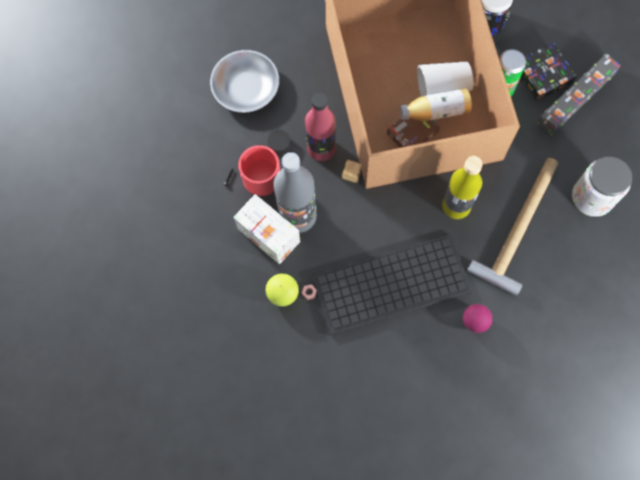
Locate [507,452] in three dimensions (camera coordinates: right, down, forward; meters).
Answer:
(0.361, 0.410, 1.605)

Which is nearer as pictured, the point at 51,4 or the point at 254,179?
the point at 254,179

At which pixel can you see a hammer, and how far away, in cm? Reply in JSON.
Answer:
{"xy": [515, 236], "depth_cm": 170.6}

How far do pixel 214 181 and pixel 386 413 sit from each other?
23.79 inches

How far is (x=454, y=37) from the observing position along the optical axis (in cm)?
186.8

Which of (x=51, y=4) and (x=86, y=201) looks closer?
(x=86, y=201)

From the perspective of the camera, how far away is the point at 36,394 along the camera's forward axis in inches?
65.17

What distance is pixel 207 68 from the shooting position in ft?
6.104

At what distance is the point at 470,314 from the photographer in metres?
1.634

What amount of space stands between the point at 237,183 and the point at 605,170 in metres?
0.751

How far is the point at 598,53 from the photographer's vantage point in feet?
6.078

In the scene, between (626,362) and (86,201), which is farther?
(86,201)

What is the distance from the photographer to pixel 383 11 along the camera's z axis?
1865 millimetres

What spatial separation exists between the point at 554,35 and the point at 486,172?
37.0cm

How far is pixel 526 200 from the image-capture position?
1740mm

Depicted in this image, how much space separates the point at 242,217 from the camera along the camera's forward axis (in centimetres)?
167.3

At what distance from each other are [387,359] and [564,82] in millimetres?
713

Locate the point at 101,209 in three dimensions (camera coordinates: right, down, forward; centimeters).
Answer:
(-46.4, -6.5, 176.7)

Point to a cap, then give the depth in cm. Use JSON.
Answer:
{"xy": [279, 142], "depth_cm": 177.9}
